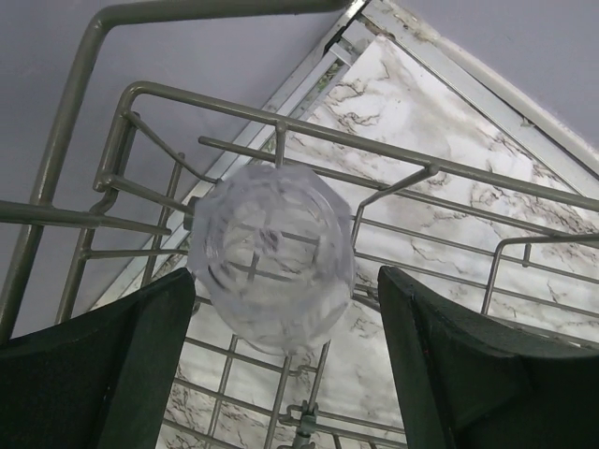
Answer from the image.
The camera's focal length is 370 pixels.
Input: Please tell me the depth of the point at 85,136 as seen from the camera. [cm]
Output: 16.6cm
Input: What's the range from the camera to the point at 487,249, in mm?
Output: 313mm
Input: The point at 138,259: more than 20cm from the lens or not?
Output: yes
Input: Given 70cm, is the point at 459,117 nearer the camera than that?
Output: yes
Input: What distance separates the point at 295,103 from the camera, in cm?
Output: 32.2cm
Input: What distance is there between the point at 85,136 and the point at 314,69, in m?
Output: 0.224m
